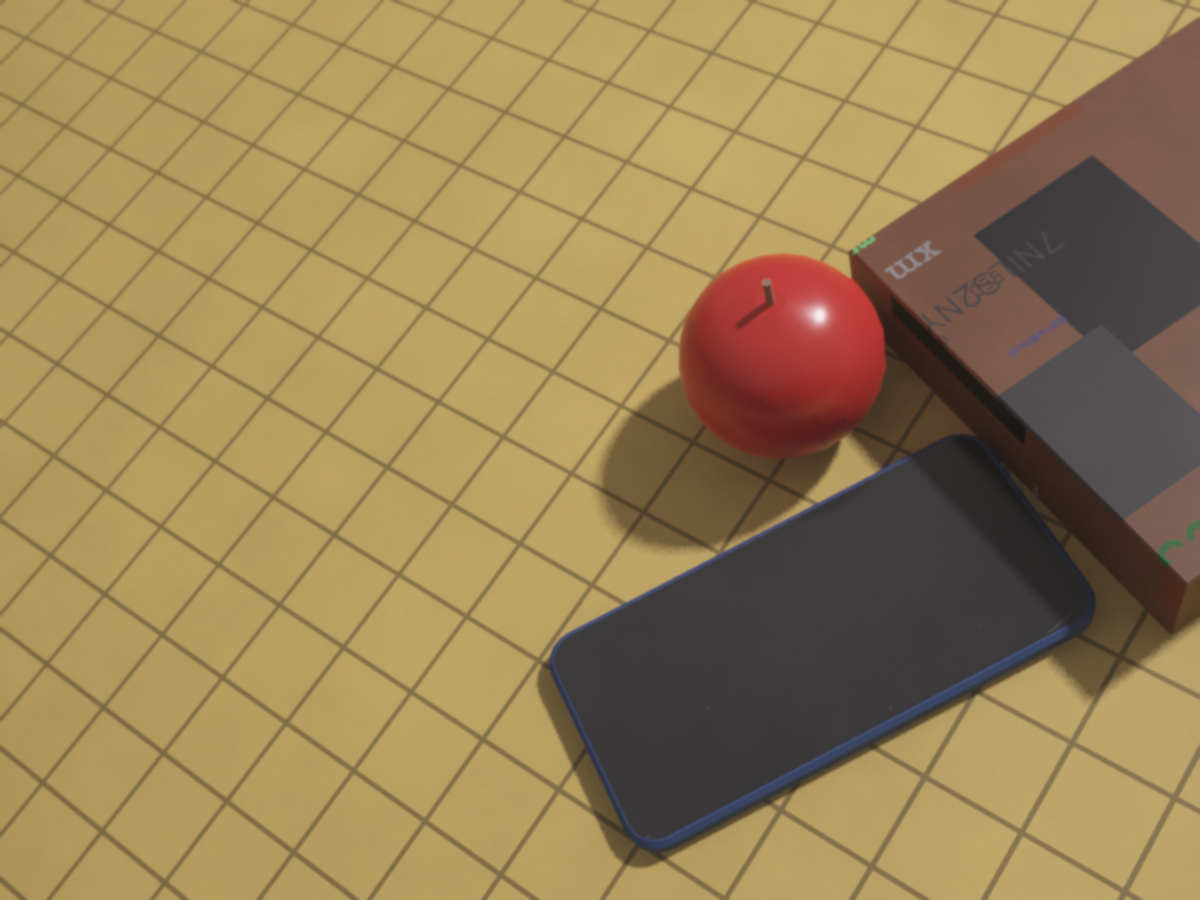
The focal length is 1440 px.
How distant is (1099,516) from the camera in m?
0.394

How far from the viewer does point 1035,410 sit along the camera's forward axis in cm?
40.4

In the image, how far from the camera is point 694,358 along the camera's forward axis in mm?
422

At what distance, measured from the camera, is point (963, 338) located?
42.0cm

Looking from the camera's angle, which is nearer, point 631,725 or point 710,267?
point 631,725

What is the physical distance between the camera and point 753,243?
49.5 cm

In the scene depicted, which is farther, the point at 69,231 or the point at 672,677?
the point at 69,231

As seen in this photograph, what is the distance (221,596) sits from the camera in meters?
0.472

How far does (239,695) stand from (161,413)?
4.61 inches

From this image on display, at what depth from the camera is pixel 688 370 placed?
42.6 centimetres

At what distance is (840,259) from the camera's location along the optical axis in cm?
48.4

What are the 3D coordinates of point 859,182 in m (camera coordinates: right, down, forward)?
(0.089, -0.092, 0.498)

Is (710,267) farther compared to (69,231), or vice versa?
(69,231)

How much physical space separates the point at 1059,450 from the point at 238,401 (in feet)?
0.912

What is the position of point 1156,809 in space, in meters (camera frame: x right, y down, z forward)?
(0.146, 0.094, 0.379)

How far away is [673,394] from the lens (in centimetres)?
47.2

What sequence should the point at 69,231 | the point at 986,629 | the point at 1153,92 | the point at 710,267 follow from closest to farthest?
the point at 986,629, the point at 1153,92, the point at 710,267, the point at 69,231

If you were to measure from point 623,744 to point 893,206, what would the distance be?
0.207m

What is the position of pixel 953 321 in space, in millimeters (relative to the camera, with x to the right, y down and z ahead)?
(104, -38, 423)

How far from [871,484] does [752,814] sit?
104mm

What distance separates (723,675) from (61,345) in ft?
0.943

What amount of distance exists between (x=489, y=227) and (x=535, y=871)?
0.232 m

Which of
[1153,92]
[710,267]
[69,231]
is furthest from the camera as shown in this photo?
[69,231]
